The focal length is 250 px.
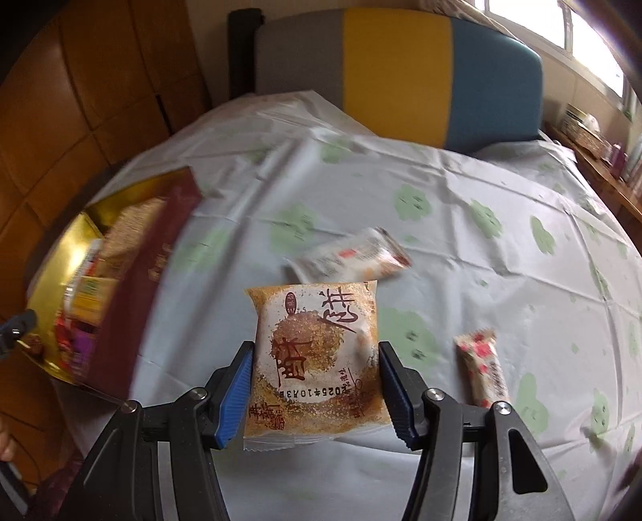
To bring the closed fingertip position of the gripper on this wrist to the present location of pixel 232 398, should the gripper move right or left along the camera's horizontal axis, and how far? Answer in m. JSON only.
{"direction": "left", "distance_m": 0.030}

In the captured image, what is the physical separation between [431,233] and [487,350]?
125mm

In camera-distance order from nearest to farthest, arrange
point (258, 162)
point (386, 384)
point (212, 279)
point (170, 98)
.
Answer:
point (386, 384)
point (212, 279)
point (258, 162)
point (170, 98)

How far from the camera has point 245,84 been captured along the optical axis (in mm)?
812

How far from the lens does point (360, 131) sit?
671 mm

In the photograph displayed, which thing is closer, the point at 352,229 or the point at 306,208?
the point at 352,229

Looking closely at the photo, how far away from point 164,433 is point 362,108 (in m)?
0.95

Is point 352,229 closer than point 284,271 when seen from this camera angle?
No

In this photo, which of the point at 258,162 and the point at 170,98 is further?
the point at 170,98

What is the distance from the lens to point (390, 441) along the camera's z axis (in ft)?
0.40

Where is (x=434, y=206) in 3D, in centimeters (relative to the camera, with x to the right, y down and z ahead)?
(13.2, -8.0, 24.2)

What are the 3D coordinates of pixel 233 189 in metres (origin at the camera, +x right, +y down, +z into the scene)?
(-0.103, -0.114, 0.285)

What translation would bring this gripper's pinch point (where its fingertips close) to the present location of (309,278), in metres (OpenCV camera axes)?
(-0.005, -0.037, 0.057)

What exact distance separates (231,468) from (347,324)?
12.1 centimetres

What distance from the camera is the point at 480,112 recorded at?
0.55 meters

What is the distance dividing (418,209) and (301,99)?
626mm

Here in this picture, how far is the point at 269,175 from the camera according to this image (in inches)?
11.39

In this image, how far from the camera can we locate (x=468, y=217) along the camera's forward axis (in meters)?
0.23

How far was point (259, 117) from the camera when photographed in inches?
17.55

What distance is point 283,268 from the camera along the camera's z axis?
204mm

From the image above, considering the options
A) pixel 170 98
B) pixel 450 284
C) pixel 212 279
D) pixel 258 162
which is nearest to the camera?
pixel 450 284

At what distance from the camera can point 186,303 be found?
0.646 feet

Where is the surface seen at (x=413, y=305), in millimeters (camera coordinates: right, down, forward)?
(75, 20, 179)

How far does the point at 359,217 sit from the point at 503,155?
74.5 cm

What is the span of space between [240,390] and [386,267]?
0.14 m

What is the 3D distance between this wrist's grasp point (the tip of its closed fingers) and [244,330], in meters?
0.07

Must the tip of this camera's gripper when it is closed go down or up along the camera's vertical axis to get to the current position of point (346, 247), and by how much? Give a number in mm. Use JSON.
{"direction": "up", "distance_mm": 63}
